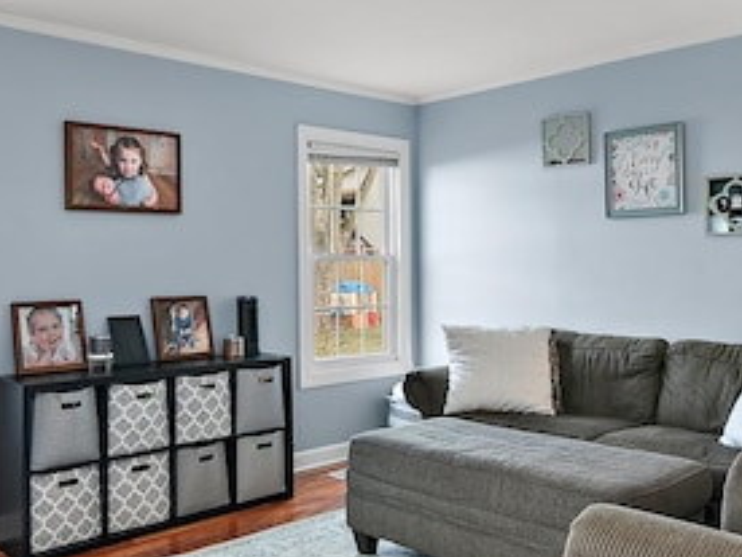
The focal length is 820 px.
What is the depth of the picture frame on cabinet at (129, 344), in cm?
404.7
